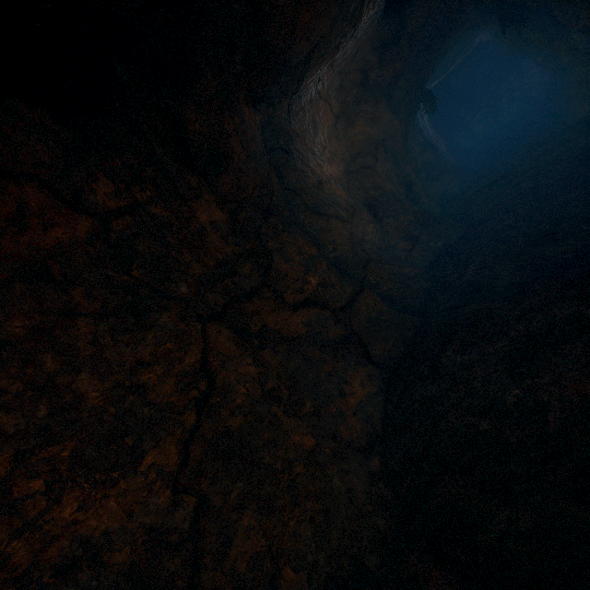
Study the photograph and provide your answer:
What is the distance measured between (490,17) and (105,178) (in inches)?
484

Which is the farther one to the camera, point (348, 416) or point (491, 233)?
point (491, 233)

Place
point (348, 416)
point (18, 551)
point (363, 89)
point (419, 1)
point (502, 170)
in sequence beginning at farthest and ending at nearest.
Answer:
1. point (502, 170)
2. point (363, 89)
3. point (419, 1)
4. point (348, 416)
5. point (18, 551)

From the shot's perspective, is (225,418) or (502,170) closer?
(225,418)

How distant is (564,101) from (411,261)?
11.9 metres

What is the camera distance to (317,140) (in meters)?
6.53

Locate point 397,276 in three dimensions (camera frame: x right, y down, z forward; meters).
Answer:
(2.10, -0.39, 6.04)

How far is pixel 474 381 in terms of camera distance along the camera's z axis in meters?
3.42

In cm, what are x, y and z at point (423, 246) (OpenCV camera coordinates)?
(339, -128, 778)

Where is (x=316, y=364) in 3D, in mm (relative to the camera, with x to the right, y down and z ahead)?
(306, 982, 4164)

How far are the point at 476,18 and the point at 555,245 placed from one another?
915 cm

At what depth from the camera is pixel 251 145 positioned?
4.64 meters

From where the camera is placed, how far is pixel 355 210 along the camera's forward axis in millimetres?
6672

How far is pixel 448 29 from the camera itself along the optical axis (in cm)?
812

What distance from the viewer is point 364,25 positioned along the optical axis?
223 inches

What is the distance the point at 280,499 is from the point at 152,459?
1.24 metres

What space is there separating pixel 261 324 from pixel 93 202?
227cm

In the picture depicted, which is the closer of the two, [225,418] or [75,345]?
[75,345]

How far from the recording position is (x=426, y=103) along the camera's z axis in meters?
11.8

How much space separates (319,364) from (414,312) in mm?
2544

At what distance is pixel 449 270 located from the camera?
591cm

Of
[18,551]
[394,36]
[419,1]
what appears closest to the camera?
[18,551]

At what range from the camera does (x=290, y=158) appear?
5.69 metres
